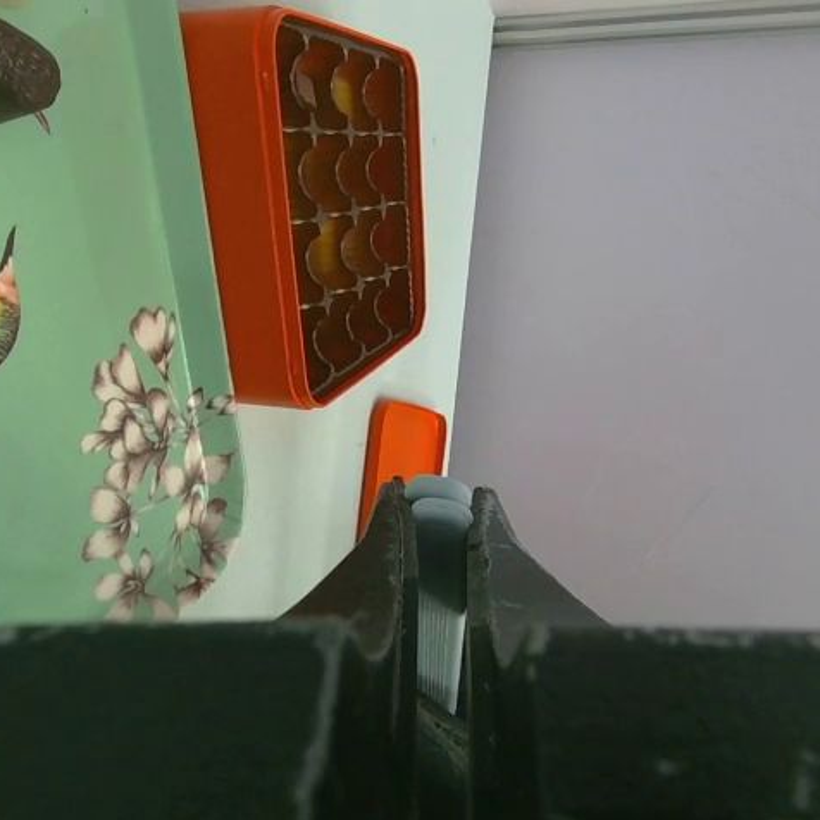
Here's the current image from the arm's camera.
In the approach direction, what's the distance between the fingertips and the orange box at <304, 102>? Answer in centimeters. 25.2
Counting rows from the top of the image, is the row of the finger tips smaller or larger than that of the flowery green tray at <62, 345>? larger
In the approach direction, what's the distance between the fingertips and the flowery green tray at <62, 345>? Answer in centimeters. 10.1
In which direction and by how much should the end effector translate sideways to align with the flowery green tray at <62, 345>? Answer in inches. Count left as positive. 5.7
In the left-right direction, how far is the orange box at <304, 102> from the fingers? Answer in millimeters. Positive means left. 72
